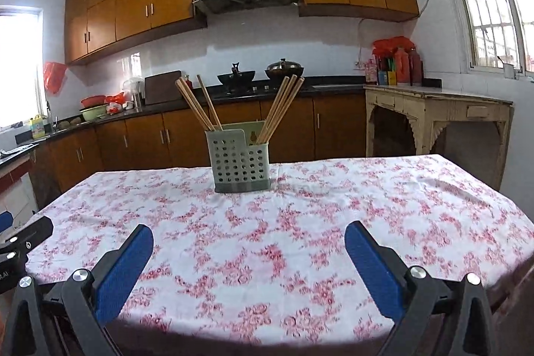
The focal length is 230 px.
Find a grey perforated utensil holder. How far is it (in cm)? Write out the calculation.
Location: (238, 163)
Edge pixels: (210, 161), (268, 154)
Size in pixels = sqrt((268 - 210)^2 + (161 - 154)^2) = 58 px
Physical size: about 12.6 cm
Distance = focal length * physical size / size in pixels = 230 * 12.6 / 58 = 50.0 cm
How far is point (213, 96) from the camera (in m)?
1.845
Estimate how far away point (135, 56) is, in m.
2.113
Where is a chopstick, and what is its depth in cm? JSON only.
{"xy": [186, 90], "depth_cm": 43.7}
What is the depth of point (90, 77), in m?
2.223
